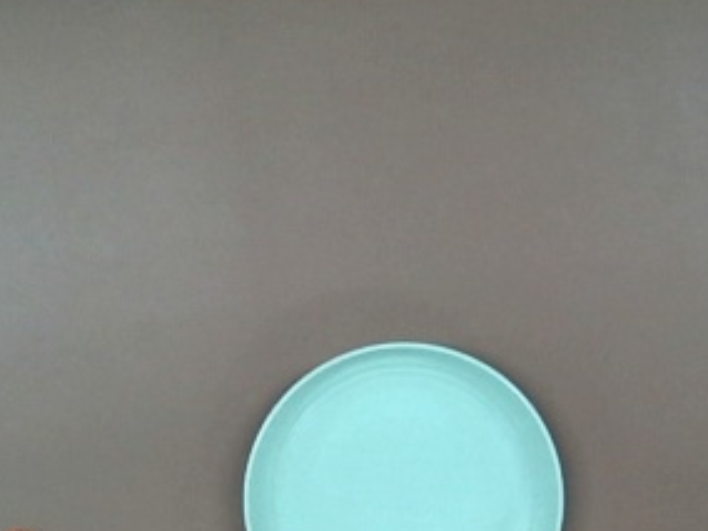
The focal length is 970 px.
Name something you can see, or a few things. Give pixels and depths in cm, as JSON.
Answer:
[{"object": "green plate", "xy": [402, 499], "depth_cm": 60.9}]

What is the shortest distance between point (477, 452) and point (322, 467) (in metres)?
0.099

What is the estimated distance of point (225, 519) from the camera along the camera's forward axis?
2.029 feet

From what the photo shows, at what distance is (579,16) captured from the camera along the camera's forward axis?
2.020ft

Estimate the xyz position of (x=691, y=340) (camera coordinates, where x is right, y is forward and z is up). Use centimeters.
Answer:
(21.6, 60.5, -4.8)

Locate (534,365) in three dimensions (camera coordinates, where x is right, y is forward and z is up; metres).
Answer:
(0.116, 0.610, -0.064)

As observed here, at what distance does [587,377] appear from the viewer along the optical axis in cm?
60.8

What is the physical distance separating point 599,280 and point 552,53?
145mm

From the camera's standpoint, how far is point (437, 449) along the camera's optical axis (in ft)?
1.996

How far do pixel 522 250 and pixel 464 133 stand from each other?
82 mm

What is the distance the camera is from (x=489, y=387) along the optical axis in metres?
0.596

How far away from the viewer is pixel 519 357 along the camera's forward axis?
2.003 ft

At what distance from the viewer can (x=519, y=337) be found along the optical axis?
0.611 m

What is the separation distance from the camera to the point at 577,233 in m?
0.611

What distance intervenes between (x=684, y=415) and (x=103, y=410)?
37.4 centimetres
